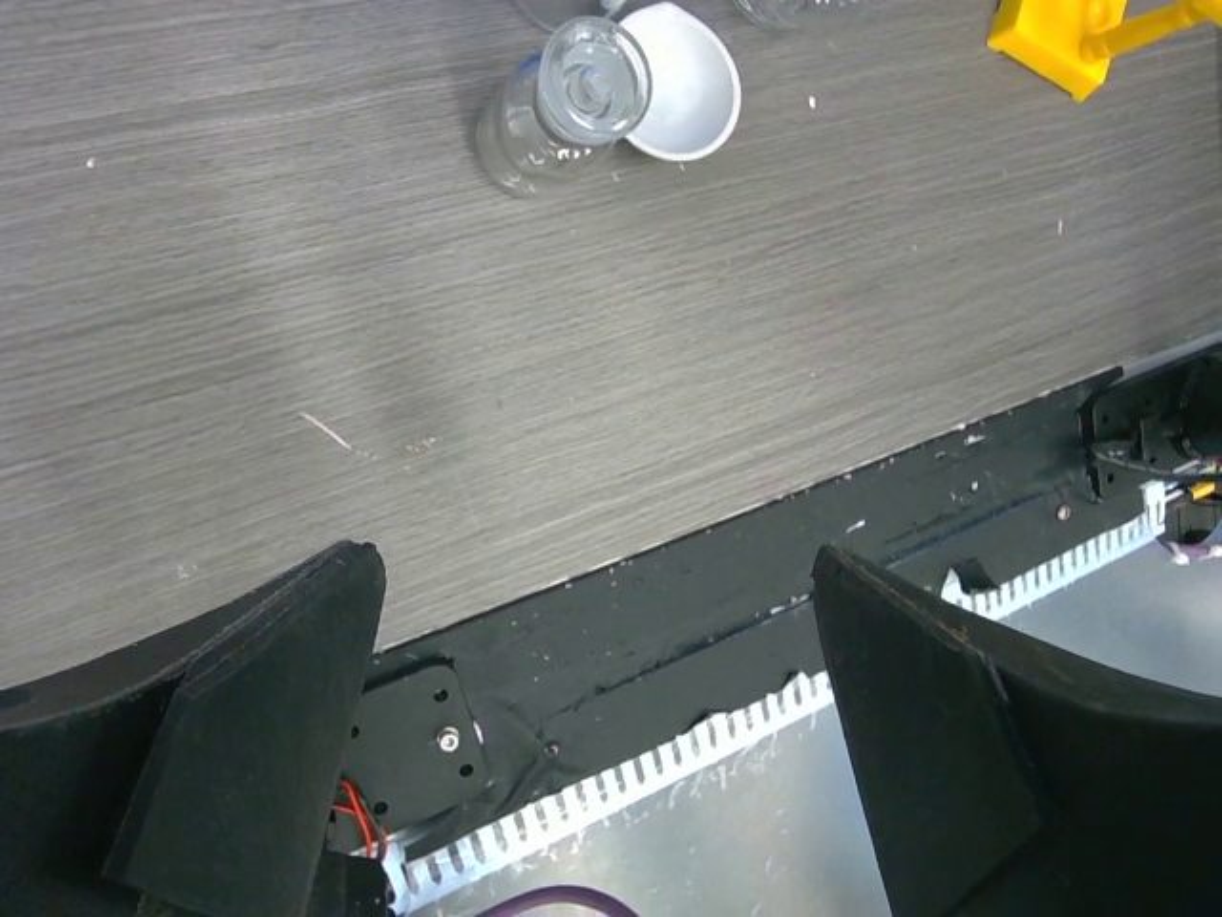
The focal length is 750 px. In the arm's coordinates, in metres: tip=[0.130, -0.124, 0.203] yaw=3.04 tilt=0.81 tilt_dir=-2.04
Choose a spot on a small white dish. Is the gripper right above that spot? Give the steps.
Small white dish: at (690, 119)
Spot straight below the gripper: (442, 446)
Gap right in the picture ≈ 0.109 m
Gap up in the picture ≈ 0.144 m
Picture right, in the arm's axes = (cos(yaw), sin(yaw)) = (cos(3.04), sin(3.04)) = (-0.995, 0.101)
Picture up, in the arm's axes = (-sin(yaw), cos(yaw)) = (-0.101, -0.995)
Move = gap right · picture right + gap up · picture up = 0.109 · (-0.995, 0.101) + 0.144 · (-0.101, -0.995) = (-0.123, -0.132) m
New position = tip + move = (0.130, -0.124) + (-0.123, -0.132) = (0.007, -0.256) m
Length of the move = √((-0.123)² + (-0.132)²) = 0.180 m
Lined up (within 0.02 m)? 0.180 ≥ 0.02, so no
